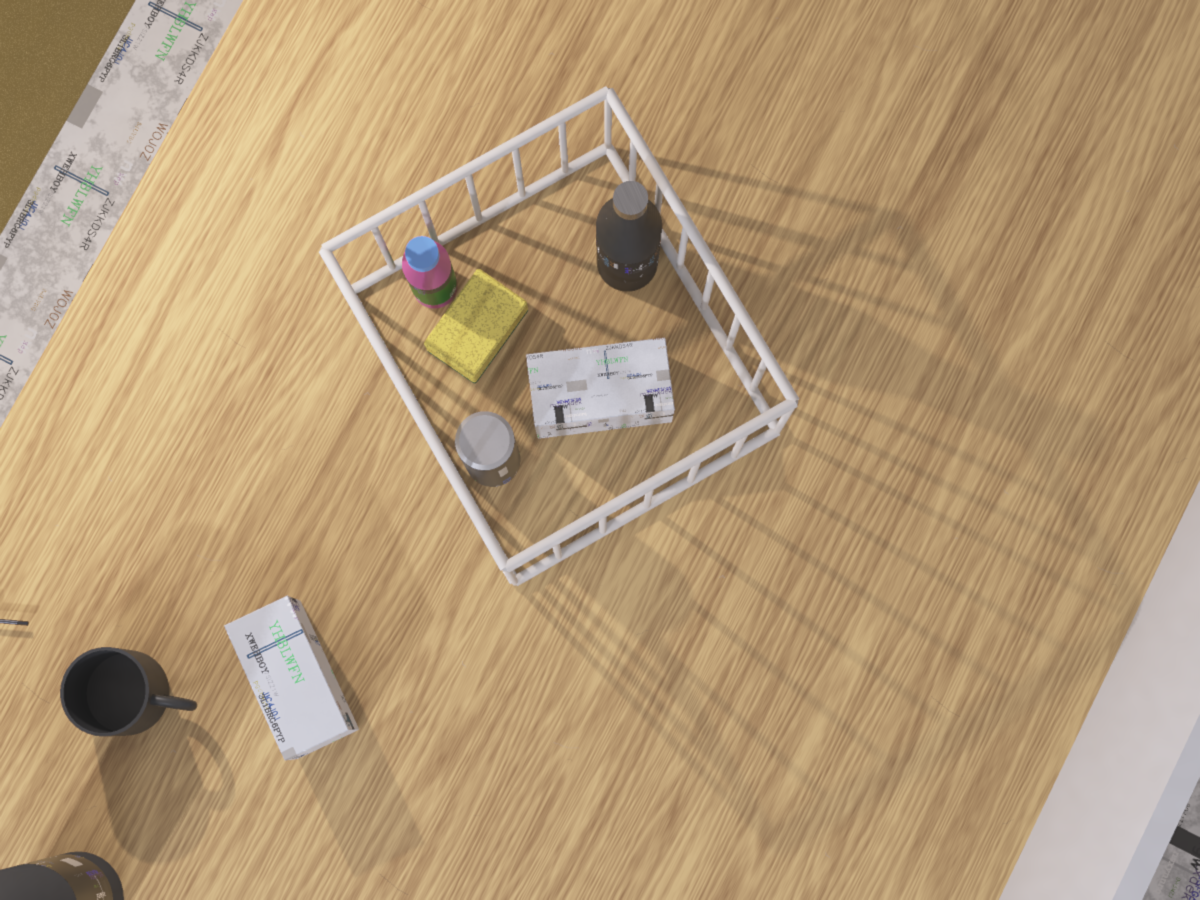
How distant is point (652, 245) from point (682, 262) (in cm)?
10.8

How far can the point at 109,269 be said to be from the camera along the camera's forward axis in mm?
1868

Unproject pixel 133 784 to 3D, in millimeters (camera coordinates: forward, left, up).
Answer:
(1799, 438, -314)

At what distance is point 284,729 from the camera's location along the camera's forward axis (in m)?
1.731

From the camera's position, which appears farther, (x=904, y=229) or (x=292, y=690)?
(x=904, y=229)

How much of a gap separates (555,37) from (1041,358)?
22.49 inches

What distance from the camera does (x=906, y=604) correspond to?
182.1cm

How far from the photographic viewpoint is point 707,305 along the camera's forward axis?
6.018 feet

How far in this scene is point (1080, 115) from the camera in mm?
1888

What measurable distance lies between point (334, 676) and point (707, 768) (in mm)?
362

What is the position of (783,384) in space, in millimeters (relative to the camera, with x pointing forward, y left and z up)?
(1668, -160, 57)

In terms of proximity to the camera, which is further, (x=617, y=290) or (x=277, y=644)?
(x=617, y=290)

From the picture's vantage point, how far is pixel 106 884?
1.737 metres

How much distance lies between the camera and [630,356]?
177.5cm

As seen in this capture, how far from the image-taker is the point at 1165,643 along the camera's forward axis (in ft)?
5.456

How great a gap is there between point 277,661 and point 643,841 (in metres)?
0.379

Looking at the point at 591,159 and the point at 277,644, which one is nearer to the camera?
the point at 277,644
